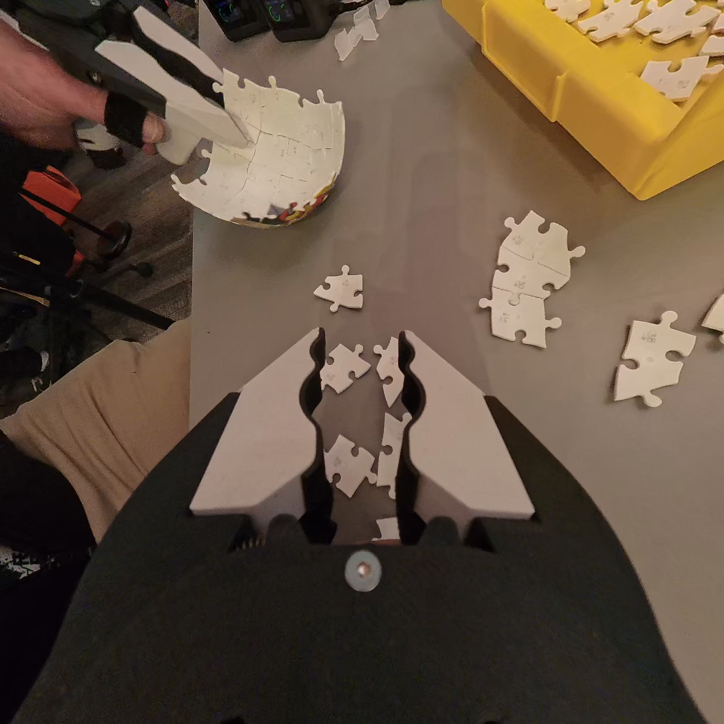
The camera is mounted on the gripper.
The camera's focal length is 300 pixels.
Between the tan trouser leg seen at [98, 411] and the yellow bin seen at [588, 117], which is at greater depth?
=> I'd go with the tan trouser leg.
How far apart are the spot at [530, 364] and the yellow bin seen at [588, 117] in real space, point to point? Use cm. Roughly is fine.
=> Roughly 12 centimetres in a straight line.
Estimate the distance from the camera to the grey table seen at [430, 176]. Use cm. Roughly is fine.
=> Roughly 21 centimetres from the viewpoint.
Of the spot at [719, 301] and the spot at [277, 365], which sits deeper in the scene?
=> Farther: the spot at [719, 301]
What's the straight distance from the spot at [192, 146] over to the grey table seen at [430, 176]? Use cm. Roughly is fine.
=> It comes to 19 centimetres.
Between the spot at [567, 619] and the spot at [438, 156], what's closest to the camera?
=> The spot at [567, 619] is nearer the lens.
